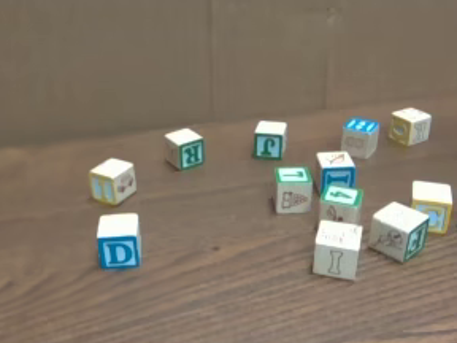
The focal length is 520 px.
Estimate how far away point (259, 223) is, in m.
0.443
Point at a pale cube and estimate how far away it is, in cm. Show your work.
Location: (338, 237)
Edge pixels: (333, 277), (340, 222)
Size in the image = √((340 − 333)² + (277 − 222)²) = 55 px
Real size ≈ 4.0 cm
Depth = focal length × real size / size in the image = 520 × 4.0 / 55 = 37.8 cm
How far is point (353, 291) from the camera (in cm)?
36.3
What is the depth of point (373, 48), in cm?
62.8
